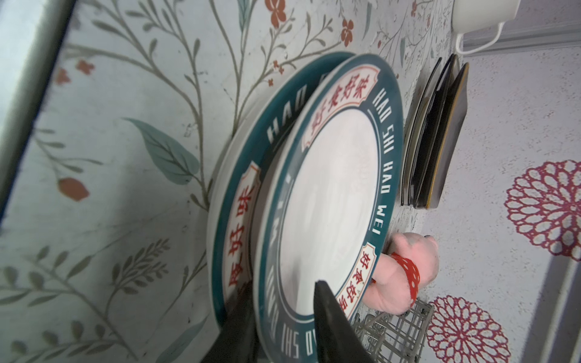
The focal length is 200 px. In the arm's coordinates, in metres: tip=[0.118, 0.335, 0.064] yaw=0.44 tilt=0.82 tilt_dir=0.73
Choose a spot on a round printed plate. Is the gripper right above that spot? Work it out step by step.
Round printed plate: pixel (336, 180)
Where the gripper would land: (231, 250)
Offset right in the picture ≈ 0.074 m
Offset up in the picture ≈ 0.031 m
Picture right, in the arm's axes = (cos(yaw), sin(yaw)) = (cos(0.44), sin(0.44)) = (0.905, 0.426)
Picture up, in the arm's axes = (-sin(yaw), cos(yaw)) = (-0.426, 0.905)
Move = offset right × picture right + offset up × picture up = 0.074 × (0.905, 0.426) + 0.031 × (-0.426, 0.905) = (0.054, 0.060) m
Target = tip + move = (0.118, 0.335) + (0.054, 0.060) = (0.172, 0.395) m
Distance to move = √(0.054² + 0.060²) = 0.081 m
Lined up (within 0.02 m)? 0.081 ≥ 0.02, so no
